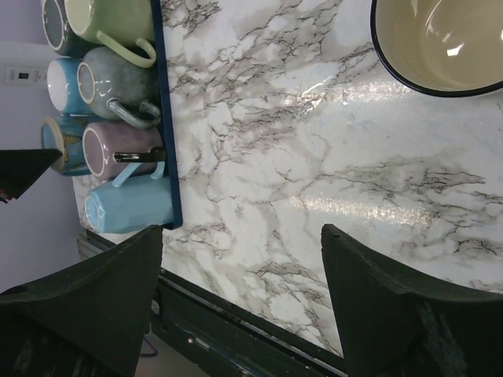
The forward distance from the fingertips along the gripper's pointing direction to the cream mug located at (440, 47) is 13.7 centimetres.
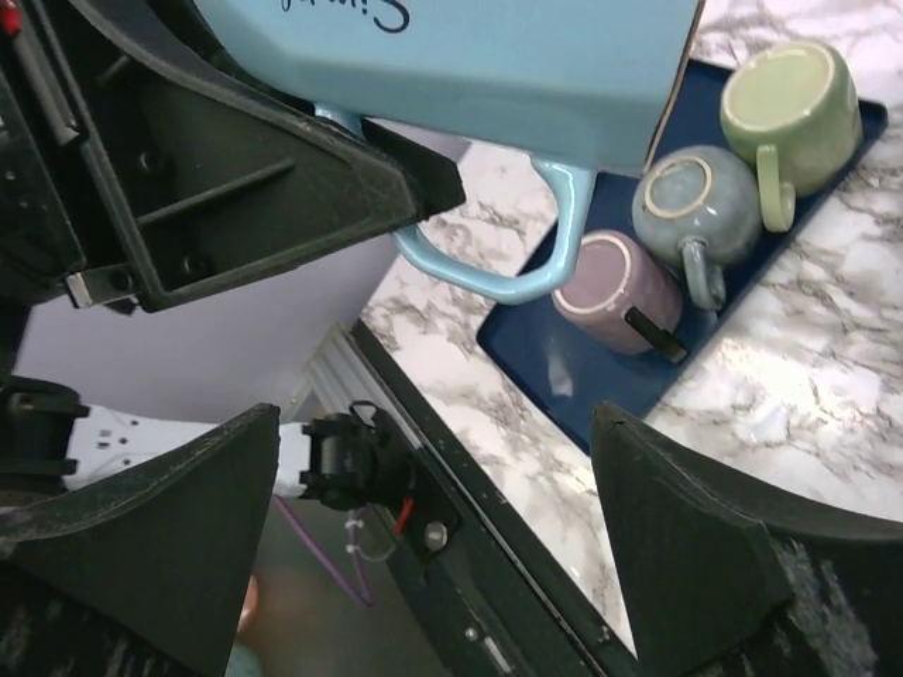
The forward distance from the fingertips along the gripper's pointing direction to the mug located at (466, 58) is 2.5 centimetres.
